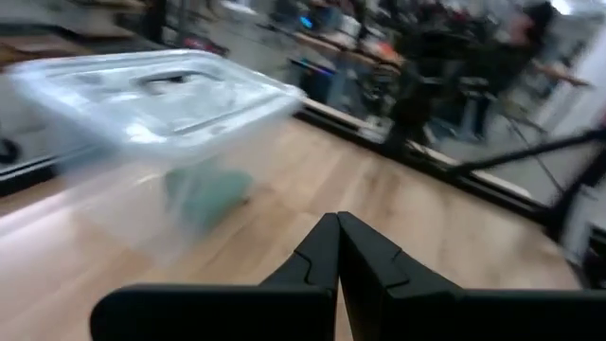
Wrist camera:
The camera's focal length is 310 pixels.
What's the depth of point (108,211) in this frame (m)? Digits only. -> 0.367
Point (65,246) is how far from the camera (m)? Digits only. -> 0.315
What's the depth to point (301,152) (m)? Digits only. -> 0.633
